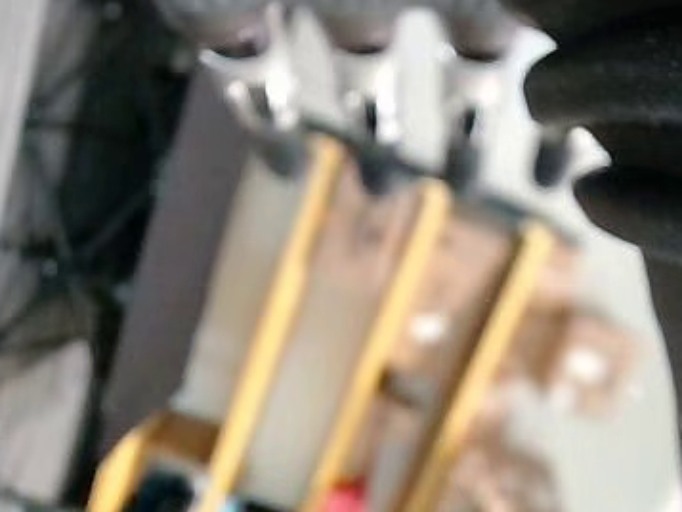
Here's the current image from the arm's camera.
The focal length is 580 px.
> Give me the depth of pixel (x=642, y=205).
(A) 328 millimetres (B) 69 millimetres (C) 150 millimetres (D) 716 millimetres
B
> Pixel (x=640, y=25) is how far from the camera?
(A) 30 millimetres (B) 110 millimetres (C) 57 millimetres
C
> Would you say pixel (x=619, y=153) lies more than 50 millimetres from where the camera is?
(A) No (B) Yes
B
